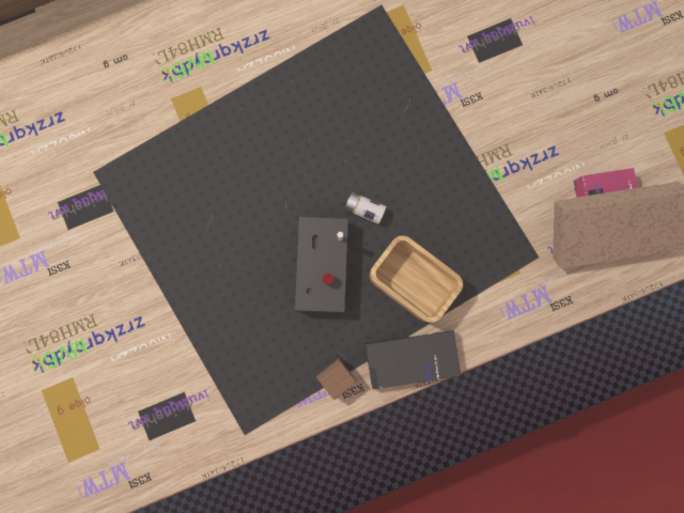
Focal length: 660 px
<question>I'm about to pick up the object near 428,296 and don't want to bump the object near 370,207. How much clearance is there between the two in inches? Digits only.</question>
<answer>1.2</answer>
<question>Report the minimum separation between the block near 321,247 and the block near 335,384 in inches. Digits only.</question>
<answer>2.4</answer>
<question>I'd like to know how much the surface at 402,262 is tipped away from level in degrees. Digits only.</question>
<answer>0</answer>
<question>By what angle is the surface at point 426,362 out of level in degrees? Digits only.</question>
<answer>0</answer>
